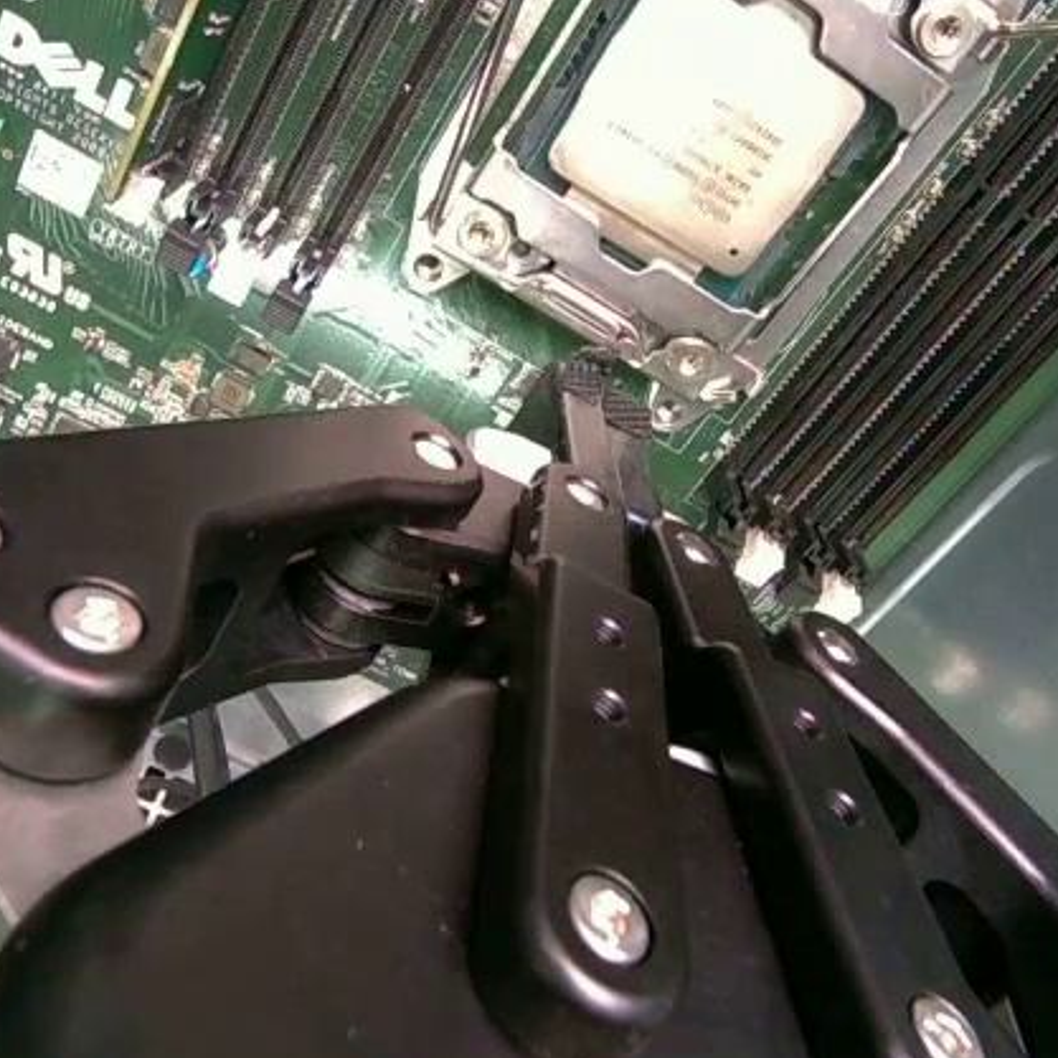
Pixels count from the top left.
Does the cpu lie within pixel columns width / 2 to width?
yes
Is the cpu neither left of the centre nor in the exact middle of the photo?
yes
